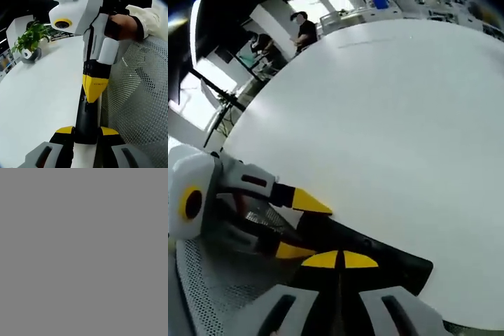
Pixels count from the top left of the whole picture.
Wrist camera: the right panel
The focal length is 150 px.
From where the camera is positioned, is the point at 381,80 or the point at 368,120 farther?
the point at 381,80

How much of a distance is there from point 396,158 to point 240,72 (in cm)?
422.7

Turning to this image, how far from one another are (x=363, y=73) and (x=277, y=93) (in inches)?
14.20

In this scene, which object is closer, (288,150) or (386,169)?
(386,169)

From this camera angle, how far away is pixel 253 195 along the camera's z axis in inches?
4.73

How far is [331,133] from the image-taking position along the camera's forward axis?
0.23 m

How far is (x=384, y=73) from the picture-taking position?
248 millimetres

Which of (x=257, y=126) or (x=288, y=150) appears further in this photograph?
(x=257, y=126)

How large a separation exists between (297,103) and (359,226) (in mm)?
328

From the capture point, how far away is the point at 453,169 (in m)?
0.12

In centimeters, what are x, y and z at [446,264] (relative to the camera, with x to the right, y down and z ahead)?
(10.5, 8.8, 8.8)

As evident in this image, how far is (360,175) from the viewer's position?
6.88 inches

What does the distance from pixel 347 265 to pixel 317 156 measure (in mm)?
168

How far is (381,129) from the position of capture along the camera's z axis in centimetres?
18.9

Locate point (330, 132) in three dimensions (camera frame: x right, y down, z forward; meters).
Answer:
(-0.009, -0.058, 0.233)

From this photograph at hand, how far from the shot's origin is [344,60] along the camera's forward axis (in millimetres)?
359

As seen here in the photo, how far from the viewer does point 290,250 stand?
4.78 inches
